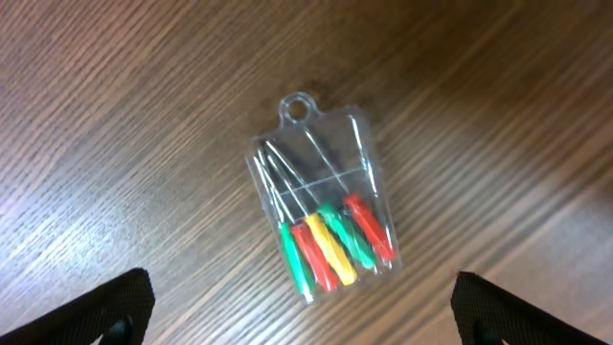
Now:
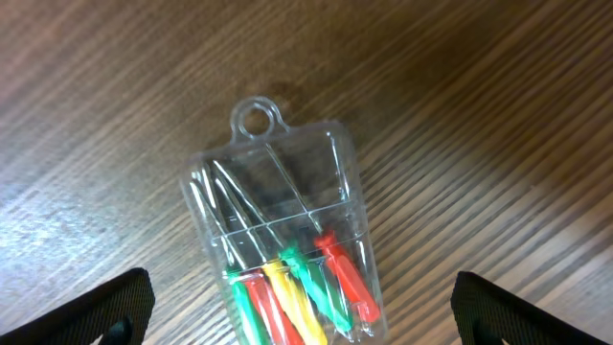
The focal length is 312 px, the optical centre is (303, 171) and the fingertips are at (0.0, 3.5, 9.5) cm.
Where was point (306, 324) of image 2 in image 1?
[340, 262]
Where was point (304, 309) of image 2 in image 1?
[337, 250]
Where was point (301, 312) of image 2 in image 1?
[335, 253]
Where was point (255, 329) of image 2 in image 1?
[300, 266]
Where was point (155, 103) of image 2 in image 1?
[221, 101]
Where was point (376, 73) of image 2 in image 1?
[384, 68]
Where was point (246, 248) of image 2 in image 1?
[292, 205]
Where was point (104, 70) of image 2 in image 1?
[184, 79]
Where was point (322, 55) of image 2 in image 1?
[342, 57]
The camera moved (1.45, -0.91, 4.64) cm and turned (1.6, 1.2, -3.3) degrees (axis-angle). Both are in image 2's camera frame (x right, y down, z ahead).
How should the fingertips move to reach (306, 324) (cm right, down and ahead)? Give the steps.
In image 1: (340, 262)
Lens distortion: small
With the camera's turn undone = (340, 262) rotated by (-1.6, -1.2, 3.3) degrees = (328, 273)
Shift in y = 273 - 324 = -51 px
Pixels from centre = 273 - 171 = 102 px
Depth = (focal length × move down - pixels from centre × move ahead) / shift = (312 × (-0.91) - 102 × 4.64) / (-51) = (-283.92 - 473.28) / (-51) = -757.2 / (-51) = 14.8 cm
Right of the camera = (x - centre x) × depth / focal length = (306 - 303) × 14.8 / 312 = 0.1 cm
Down from the camera = (y - centre y) × depth / focal length = (324 - 171) × 14.8 / 312 = 7.3 cm
From the fingertips = (right, down, depth) - fingertips = (0.1, 7.3, 14.8) - (0.0, 3.5, 9.5) = (0.1, 3.8, 5.3) cm
Would closing now pinch that exact spot? no
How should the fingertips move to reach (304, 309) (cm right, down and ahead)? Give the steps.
In image 1: (337, 250)
Lens distortion: small
With the camera's turn undone = (337, 250) rotated by (-1.6, -1.2, 3.3) degrees = (326, 261)
Shift in y = 261 - 309 = -48 px
Pixels from centre = 261 - 171 = 90 px
Depth = (focal length × move down - pixels from centre × move ahead) / shift = (312 × (-0.91) - 90 × 4.64) / (-48) = (-283.92 - 417.6) / (-48) = -701.52 / (-48) = 14.6 cm
Right of the camera = (x - centre x) × depth / focal length = (304 - 303) × 14.6 / 312 = 0.0 cm
Down from the camera = (y - centre y) × depth / focal length = (309 - 171) × 14.6 / 312 = 6.5 cm
From the fingertips = (right, down, depth) - fingertips = (0.0, 6.5, 14.6) - (0.0, 3.5, 9.5) = (0.0, 3.0, 5.1) cm
Would closing now pinch that exact spot? no
